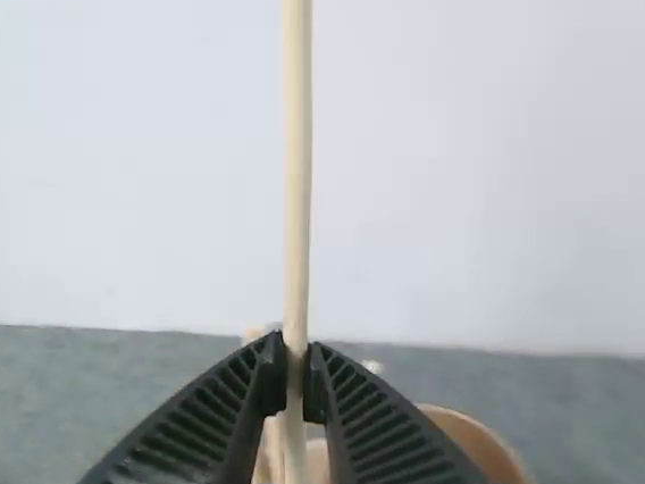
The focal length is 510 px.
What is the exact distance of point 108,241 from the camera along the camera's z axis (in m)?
0.53

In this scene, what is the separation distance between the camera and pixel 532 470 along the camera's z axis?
0.36 m

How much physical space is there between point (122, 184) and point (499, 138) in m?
0.34

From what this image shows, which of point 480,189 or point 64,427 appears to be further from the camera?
point 64,427

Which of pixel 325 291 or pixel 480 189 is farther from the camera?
pixel 325 291

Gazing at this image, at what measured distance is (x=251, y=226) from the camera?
1.588 ft

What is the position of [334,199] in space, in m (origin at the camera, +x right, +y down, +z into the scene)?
(0.010, -0.037, 0.448)

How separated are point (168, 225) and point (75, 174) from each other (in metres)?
0.10

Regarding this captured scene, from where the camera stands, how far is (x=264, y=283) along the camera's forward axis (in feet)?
1.71

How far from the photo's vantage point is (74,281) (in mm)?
581

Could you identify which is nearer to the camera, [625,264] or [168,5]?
[168,5]

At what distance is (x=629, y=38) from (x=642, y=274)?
197 mm

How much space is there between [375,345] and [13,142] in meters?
0.39

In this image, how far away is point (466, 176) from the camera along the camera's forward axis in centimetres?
40.9

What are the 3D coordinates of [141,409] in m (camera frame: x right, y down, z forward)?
(-0.173, 0.160, 0.493)

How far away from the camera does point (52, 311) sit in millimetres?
621

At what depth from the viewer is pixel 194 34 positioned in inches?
15.44
